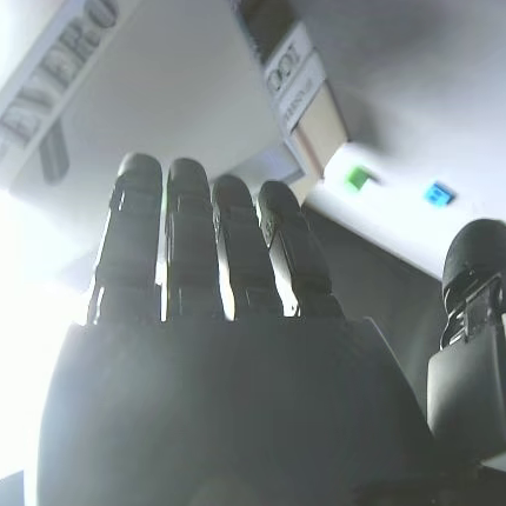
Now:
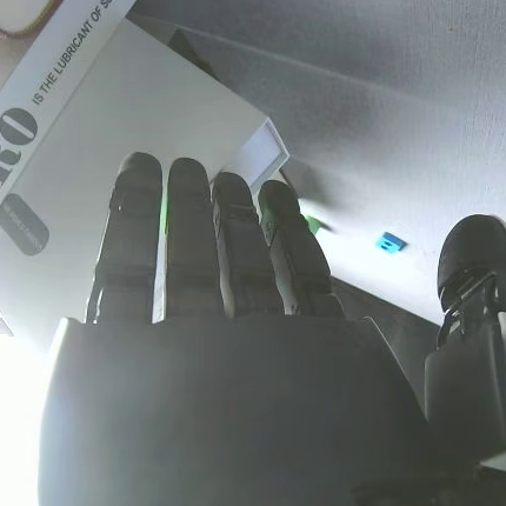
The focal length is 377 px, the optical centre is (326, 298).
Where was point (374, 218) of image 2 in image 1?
[426, 165]
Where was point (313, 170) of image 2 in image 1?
[368, 106]
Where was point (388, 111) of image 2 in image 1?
[455, 29]
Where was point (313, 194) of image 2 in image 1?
[365, 136]
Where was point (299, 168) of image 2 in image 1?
[353, 105]
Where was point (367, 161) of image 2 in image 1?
[426, 93]
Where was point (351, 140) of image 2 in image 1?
[411, 67]
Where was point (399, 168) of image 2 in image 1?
[458, 101]
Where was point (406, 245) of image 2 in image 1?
[455, 197]
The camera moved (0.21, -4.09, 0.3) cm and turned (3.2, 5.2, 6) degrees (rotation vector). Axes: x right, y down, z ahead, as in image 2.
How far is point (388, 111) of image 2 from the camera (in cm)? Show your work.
Match in image 1: (455, 29)
Lens distortion: too large to triangulate
Estimated depth: about 23.3 cm
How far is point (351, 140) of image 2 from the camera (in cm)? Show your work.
Match in image 1: (411, 67)
Lens distortion: too large to triangulate
Estimated depth: about 28.3 cm
